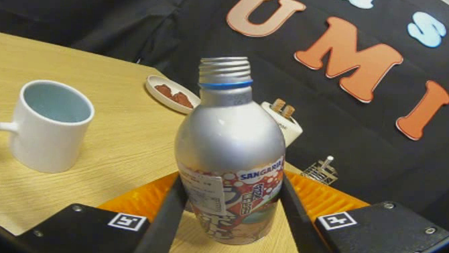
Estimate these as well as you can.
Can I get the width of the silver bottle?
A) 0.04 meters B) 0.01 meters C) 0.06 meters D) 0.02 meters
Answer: C
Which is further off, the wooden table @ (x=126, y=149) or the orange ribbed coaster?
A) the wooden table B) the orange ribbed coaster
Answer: A
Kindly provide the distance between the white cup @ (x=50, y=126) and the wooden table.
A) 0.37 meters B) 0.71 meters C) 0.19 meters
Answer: C
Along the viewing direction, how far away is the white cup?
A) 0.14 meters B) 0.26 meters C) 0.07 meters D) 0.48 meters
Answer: A
